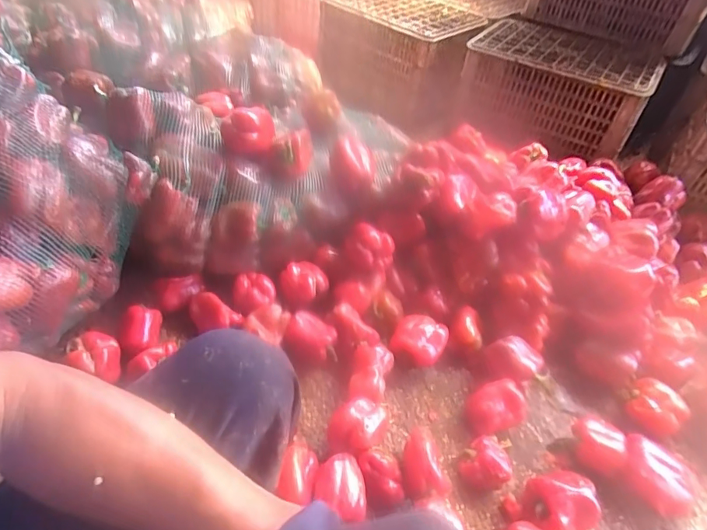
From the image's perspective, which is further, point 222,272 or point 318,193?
point 318,193

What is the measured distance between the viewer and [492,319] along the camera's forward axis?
2.978ft

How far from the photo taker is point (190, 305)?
0.971m

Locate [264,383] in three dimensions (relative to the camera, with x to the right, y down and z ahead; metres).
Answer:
(-0.073, 0.097, 0.375)

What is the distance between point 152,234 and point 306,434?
515 mm

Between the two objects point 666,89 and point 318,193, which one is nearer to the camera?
point 318,193

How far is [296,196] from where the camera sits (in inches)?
40.63

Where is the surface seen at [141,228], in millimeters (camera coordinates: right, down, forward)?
(-439, -74, 930)

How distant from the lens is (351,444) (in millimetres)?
690

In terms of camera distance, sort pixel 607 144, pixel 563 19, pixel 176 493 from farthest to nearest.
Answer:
pixel 563 19 > pixel 607 144 > pixel 176 493

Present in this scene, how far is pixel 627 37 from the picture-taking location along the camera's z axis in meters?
1.518

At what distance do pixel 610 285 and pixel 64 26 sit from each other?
6.288 ft

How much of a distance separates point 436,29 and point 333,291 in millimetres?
1570

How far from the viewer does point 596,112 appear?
143.7cm

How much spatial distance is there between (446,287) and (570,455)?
38.5 centimetres

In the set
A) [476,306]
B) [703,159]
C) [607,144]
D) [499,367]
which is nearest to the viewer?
[499,367]

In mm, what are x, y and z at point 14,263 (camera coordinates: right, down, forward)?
(-524, -3, 684)

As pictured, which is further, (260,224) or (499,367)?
(260,224)

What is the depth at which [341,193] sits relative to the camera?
3.565ft

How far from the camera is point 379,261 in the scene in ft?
3.118

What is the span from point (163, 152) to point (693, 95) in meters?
1.606

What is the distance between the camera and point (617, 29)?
153.1cm

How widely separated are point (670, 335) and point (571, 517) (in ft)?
1.370
